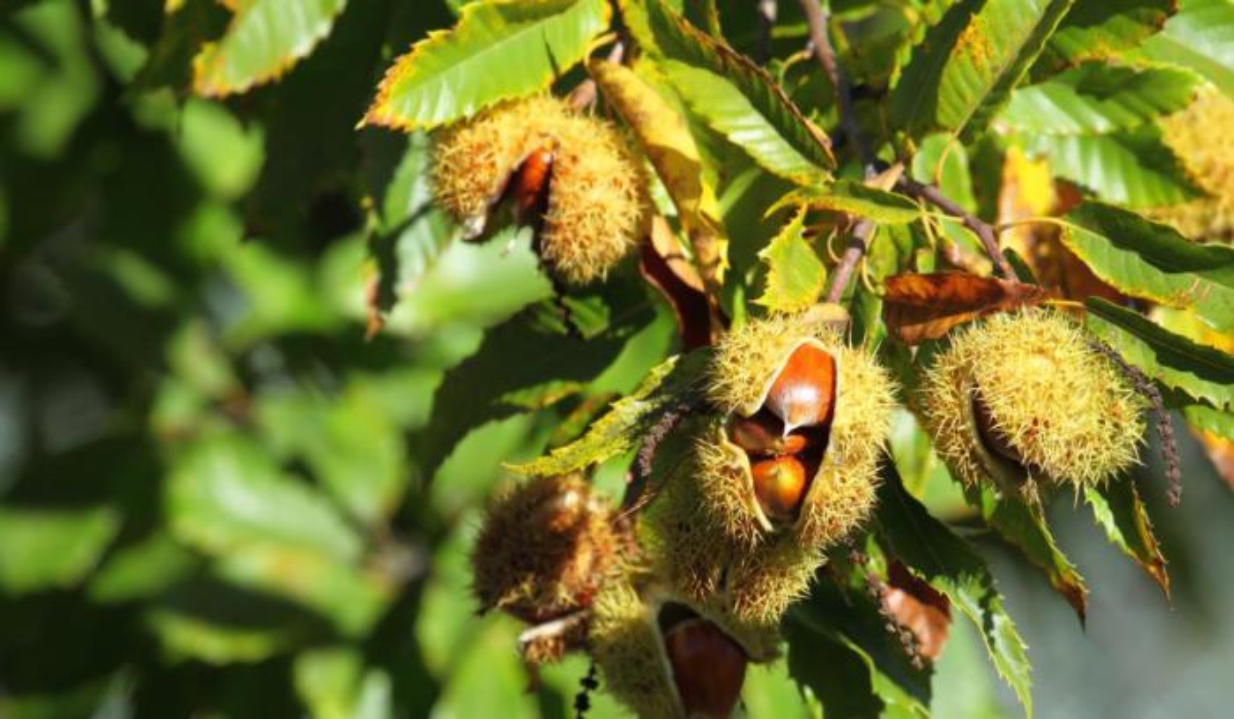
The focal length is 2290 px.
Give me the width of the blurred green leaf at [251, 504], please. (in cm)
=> Looks like 4.5 centimeters.
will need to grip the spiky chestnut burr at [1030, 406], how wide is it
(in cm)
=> roughly 5.7 centimeters
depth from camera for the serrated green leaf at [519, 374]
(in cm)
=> Close to 71.0 centimeters.
